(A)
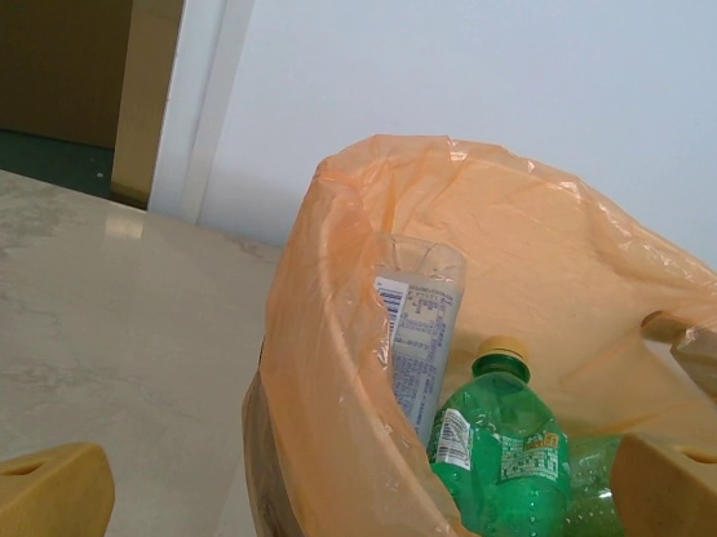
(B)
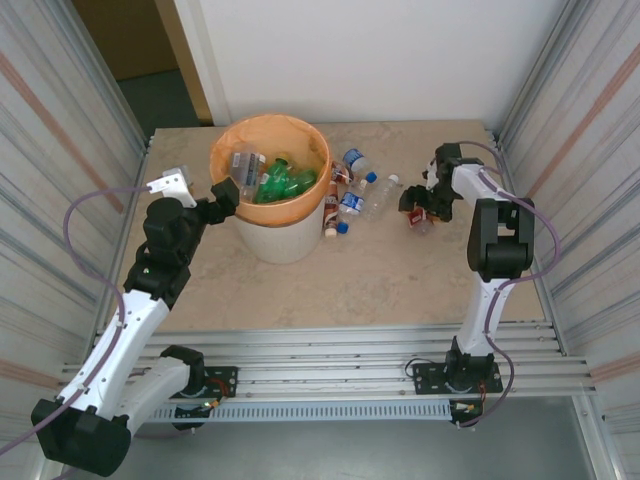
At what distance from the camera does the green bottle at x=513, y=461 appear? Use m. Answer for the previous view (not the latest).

~0.237m

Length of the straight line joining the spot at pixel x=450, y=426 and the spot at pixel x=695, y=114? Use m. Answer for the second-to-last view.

~0.552m

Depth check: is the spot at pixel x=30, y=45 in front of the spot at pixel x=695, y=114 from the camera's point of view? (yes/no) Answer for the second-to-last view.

no

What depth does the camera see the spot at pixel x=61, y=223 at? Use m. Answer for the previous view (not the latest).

~0.532m

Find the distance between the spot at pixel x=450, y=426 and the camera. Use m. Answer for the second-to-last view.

~0.245m

